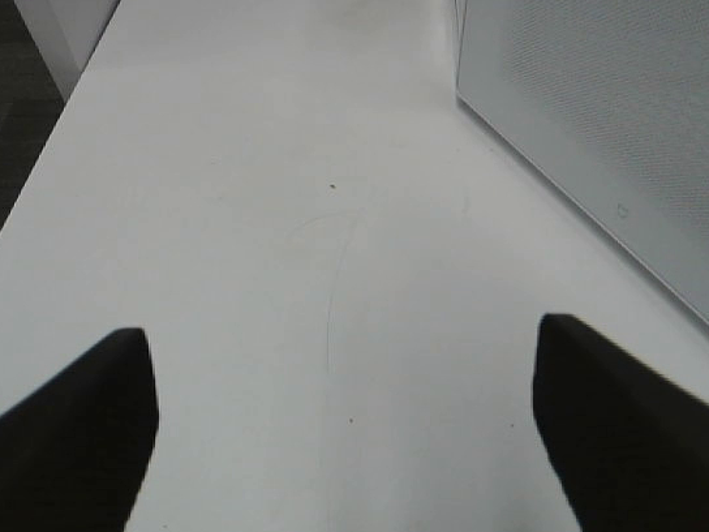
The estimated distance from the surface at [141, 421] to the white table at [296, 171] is 39.7 cm.
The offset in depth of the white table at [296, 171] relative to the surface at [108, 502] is 39.6 cm.
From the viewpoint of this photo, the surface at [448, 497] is 35.3 cm away.
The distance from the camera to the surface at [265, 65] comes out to 58.0 cm.
